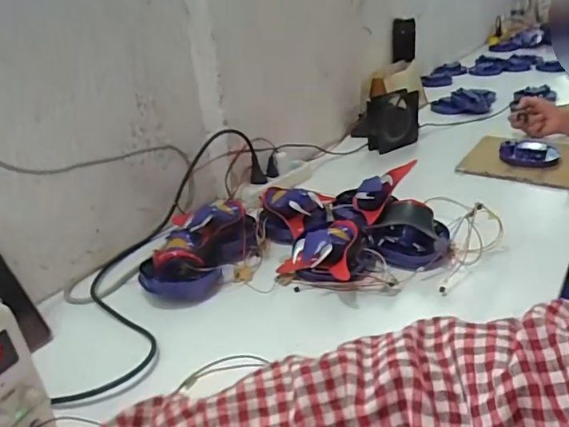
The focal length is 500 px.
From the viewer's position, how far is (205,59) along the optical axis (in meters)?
0.794

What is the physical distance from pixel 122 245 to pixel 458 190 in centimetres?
60.0

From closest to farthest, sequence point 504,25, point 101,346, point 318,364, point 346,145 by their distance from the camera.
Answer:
point 318,364
point 101,346
point 346,145
point 504,25

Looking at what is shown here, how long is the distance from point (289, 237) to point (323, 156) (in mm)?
339

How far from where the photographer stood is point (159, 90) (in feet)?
2.549

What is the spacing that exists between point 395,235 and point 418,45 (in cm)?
106.2

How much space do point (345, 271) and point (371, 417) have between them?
0.351 meters

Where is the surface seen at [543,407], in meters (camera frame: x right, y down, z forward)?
(0.119, 0.089, 0.224)

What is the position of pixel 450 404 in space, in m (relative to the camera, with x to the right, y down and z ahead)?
(0.087, 0.099, 0.256)

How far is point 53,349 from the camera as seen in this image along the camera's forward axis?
615mm

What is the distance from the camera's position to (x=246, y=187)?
886mm

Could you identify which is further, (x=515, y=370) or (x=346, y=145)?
(x=346, y=145)

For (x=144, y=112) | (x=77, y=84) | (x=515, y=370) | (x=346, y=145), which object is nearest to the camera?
(x=515, y=370)

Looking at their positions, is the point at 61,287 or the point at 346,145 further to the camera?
the point at 346,145

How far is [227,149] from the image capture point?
0.888 meters

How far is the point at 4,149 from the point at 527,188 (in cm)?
85.0

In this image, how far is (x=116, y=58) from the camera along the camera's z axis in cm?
72.2

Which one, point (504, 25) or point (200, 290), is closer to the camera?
point (200, 290)

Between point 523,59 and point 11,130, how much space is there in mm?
1658

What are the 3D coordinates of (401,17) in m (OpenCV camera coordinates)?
(0.309, -0.515, 1.301)

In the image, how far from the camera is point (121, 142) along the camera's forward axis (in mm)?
749

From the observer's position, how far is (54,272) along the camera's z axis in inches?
27.91

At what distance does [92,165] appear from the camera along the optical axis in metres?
0.702
